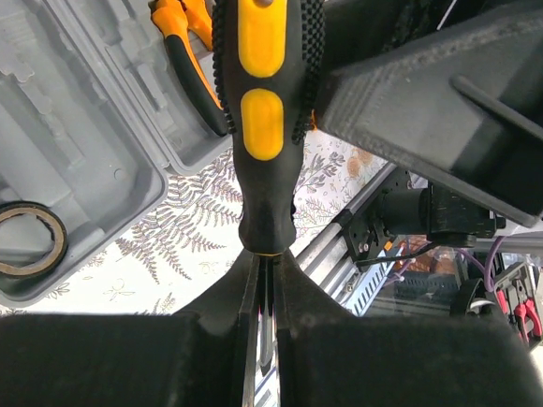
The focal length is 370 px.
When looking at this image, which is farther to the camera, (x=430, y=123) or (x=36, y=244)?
(x=36, y=244)

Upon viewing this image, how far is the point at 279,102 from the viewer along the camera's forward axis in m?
0.08

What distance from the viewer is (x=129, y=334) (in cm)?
3.3

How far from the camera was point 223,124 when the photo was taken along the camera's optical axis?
296mm

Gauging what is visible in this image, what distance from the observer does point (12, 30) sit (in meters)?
0.21

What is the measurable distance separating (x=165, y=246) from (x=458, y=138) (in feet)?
0.76

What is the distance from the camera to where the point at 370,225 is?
0.48 m

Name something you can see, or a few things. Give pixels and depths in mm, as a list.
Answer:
- black-and-yellow screwdriver [263,94]: 80 mm
- open grey tool case [61,123]: 224 mm
- orange-handled pliers [185,42]: 270 mm

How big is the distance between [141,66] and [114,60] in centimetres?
2.3

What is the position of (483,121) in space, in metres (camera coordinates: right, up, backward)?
(0.057, 0.022, -0.096)

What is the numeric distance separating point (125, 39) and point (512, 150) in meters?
0.25

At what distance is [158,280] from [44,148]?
4.68 inches

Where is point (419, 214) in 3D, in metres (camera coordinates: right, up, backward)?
(0.186, -0.014, -0.454)

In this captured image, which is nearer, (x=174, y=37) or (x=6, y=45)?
(x=6, y=45)

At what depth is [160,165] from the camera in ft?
0.84

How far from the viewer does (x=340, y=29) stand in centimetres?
12.0

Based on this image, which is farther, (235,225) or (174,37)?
(235,225)

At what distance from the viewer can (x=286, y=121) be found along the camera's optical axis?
85 mm
